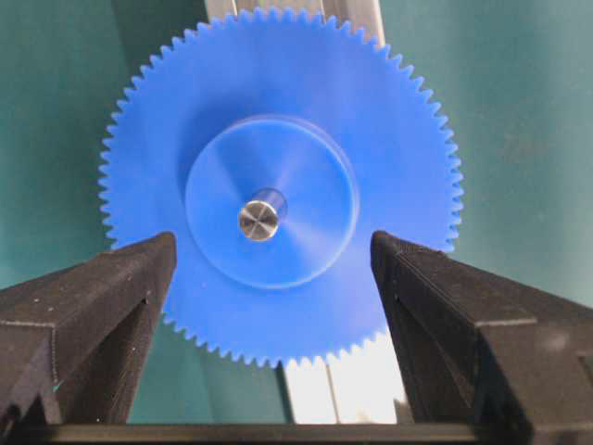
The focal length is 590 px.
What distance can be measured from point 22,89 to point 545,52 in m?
0.198

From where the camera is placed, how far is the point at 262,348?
0.183 metres

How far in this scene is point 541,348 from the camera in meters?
0.092

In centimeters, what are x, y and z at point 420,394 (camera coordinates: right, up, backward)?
(3.0, -3.9, -12.9)

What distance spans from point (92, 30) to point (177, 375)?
0.146 metres

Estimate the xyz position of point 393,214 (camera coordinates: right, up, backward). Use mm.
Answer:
(30, 1, -166)

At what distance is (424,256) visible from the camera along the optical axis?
13.5 centimetres

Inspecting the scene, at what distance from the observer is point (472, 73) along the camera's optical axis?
21.2 cm

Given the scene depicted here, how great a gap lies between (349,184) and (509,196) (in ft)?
0.287

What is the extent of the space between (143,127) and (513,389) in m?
0.125

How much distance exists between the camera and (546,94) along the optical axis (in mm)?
210

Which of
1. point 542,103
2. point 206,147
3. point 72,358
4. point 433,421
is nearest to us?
point 72,358

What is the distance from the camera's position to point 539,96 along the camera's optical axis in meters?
0.211

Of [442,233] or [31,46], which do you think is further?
[31,46]

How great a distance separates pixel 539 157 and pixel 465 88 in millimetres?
37

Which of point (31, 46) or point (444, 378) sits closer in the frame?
point (444, 378)

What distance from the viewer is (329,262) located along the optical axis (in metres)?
0.168

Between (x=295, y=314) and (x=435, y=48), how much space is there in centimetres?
10.9

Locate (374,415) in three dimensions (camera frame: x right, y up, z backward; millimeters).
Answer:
(34, -75, -225)

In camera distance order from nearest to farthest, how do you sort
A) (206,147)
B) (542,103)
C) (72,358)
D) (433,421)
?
(72,358) < (433,421) < (206,147) < (542,103)

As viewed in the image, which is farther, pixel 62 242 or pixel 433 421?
pixel 62 242

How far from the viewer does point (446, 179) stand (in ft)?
0.536

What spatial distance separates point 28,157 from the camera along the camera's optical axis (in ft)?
0.783
